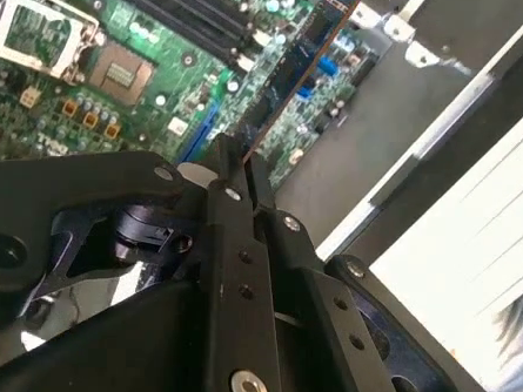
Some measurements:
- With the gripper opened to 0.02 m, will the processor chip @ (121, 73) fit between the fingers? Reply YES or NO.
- NO
